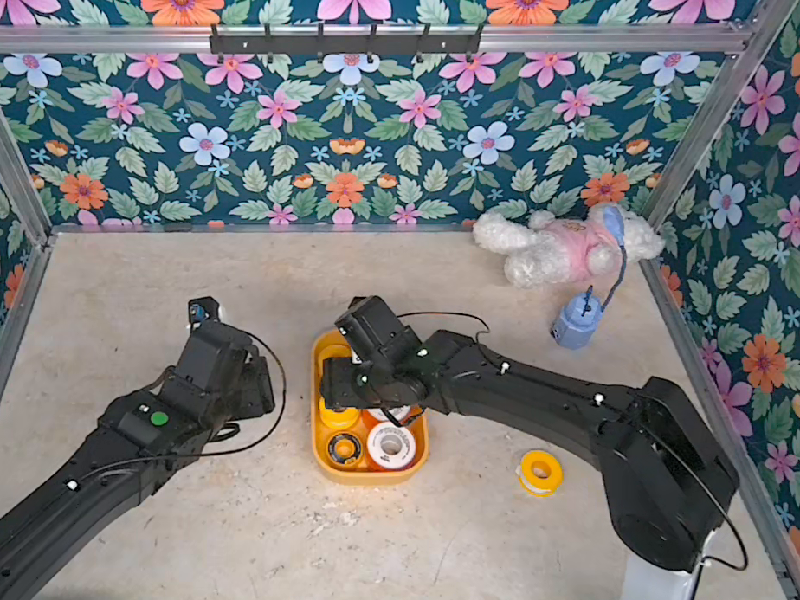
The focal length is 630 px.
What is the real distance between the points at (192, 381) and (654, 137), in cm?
93.4
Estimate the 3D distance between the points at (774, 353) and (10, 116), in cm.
125.8
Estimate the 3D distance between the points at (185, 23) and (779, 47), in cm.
87.0
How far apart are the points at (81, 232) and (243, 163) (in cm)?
36.6
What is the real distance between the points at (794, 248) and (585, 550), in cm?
51.8
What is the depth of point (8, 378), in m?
1.02
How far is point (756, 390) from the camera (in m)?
0.97
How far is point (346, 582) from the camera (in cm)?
82.8
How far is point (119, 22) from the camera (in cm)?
94.3
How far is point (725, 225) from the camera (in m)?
1.04
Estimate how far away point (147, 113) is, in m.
1.06
